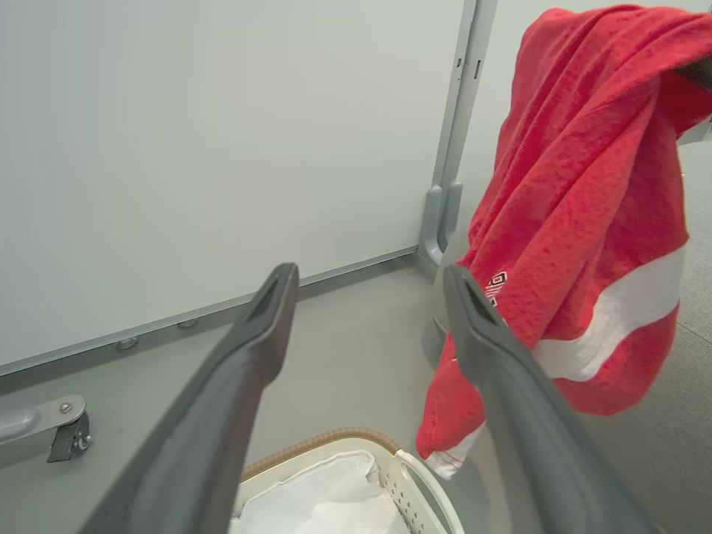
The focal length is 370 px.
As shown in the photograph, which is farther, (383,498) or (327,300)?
(327,300)

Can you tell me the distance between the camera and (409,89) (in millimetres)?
653

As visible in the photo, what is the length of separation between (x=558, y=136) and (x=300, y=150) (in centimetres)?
49.8

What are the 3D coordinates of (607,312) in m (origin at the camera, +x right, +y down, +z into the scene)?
(0.142, 0.026, 0.200)

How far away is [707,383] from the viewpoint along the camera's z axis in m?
0.331

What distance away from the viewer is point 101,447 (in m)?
0.536

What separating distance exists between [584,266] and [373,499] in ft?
1.312

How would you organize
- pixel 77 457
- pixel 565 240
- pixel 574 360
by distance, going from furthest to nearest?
pixel 77 457 > pixel 574 360 > pixel 565 240

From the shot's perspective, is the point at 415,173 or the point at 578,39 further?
the point at 415,173

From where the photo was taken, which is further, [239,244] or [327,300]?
[327,300]

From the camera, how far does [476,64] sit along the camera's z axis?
0.702 m

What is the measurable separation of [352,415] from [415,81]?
60.5 cm

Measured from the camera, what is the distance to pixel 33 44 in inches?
14.54

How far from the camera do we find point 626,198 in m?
0.179

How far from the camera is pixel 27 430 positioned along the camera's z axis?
0.472m

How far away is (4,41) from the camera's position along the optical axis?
35.5cm

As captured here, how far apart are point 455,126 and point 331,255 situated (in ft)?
1.266

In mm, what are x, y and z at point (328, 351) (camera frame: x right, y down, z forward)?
(-52, 164, 714)

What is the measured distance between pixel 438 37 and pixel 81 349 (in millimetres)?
822

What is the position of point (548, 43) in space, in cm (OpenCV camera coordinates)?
(11.1, -12.9, 19.7)

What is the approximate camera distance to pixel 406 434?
1.919ft

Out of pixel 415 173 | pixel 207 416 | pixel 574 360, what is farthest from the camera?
pixel 415 173

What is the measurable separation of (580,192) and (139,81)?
51.0 cm
